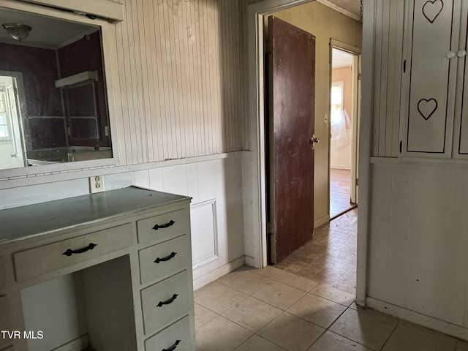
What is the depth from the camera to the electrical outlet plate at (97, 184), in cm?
176.3
